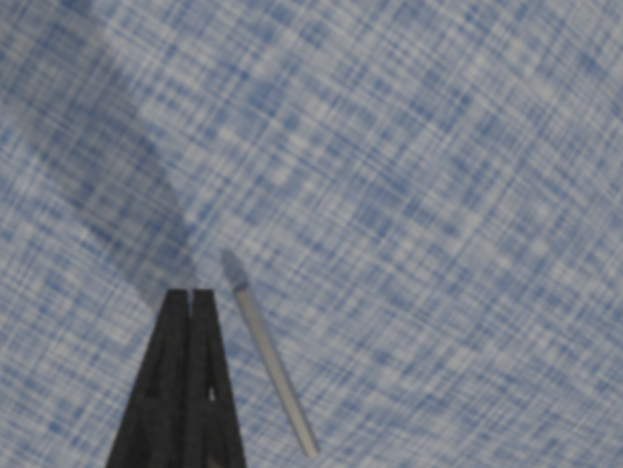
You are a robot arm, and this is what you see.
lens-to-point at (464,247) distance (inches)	5.4
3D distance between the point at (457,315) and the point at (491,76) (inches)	2.2
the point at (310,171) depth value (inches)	4.9
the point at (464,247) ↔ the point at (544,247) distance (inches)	0.9
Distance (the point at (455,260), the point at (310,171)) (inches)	1.6
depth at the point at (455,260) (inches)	5.4
